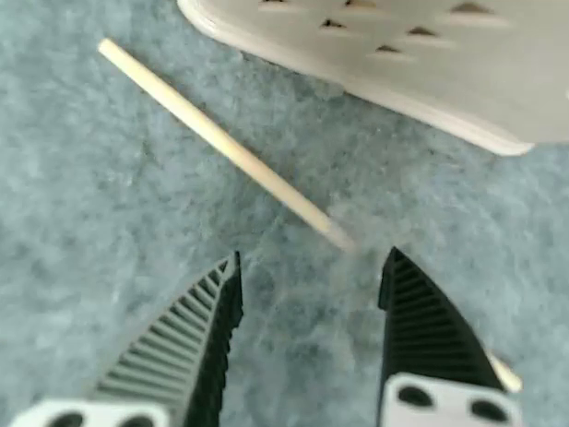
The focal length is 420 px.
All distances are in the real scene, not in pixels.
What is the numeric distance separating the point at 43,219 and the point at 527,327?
0.555 feet

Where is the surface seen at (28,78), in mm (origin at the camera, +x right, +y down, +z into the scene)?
(-74, -39, 122)

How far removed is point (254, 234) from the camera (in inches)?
5.31

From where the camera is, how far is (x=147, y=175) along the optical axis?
0.423ft

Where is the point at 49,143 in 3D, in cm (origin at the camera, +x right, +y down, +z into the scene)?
(-6.9, -2.1, 12.4)

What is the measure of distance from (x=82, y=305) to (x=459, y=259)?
0.126 m

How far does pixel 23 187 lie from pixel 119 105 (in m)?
0.037

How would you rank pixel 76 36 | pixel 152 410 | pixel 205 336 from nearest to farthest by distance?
pixel 152 410, pixel 205 336, pixel 76 36

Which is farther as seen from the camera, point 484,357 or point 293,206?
point 293,206

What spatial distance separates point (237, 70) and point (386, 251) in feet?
0.251

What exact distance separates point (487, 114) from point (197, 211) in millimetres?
98

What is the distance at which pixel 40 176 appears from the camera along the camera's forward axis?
0.125 m

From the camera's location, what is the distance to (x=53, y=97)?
4.85 inches

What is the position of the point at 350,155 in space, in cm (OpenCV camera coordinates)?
(2.2, -1.9, 13.7)

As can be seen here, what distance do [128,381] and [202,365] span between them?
0.047ft

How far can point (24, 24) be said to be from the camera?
12.0 cm

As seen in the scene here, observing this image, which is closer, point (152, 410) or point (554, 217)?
point (152, 410)

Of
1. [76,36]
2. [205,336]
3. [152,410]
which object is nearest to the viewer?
[152,410]

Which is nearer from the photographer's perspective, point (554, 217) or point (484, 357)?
point (484, 357)

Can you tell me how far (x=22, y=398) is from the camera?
130 mm

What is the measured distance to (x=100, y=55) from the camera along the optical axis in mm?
124

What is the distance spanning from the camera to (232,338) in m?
0.138

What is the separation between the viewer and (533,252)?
150mm
